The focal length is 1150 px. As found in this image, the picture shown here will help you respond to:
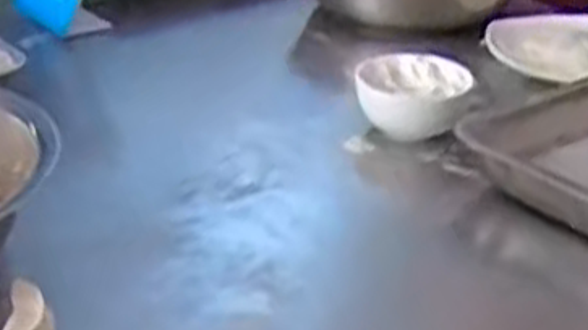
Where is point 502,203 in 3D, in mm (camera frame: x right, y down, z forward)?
(170, 31, 955)

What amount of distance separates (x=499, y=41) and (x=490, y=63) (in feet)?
0.138

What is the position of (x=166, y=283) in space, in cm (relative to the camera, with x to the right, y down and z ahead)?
(-9.0, 8.4, 81.1)

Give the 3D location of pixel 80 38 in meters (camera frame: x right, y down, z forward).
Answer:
(-0.231, -0.137, 1.230)

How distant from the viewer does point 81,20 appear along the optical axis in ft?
3.981

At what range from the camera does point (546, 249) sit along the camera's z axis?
90.1cm

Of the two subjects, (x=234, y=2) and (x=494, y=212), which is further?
(x=234, y=2)

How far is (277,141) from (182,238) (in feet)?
0.610

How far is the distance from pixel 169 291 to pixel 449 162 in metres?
0.298

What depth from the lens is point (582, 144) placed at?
0.991 meters

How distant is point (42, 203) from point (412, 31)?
48.4 centimetres

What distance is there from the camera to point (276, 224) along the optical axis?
87.8 centimetres

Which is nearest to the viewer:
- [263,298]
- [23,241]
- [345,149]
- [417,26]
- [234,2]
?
[263,298]

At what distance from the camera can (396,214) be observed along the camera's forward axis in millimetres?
911

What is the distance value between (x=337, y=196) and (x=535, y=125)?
0.627ft

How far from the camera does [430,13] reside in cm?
120.2

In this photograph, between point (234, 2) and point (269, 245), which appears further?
point (234, 2)

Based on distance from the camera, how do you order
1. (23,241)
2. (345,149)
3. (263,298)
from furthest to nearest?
(345,149)
(23,241)
(263,298)

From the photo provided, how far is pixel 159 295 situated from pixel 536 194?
0.964 feet

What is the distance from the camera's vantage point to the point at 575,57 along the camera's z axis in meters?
1.151

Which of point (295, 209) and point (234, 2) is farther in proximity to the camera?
point (234, 2)

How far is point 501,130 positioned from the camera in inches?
36.96

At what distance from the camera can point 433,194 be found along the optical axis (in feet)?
3.123
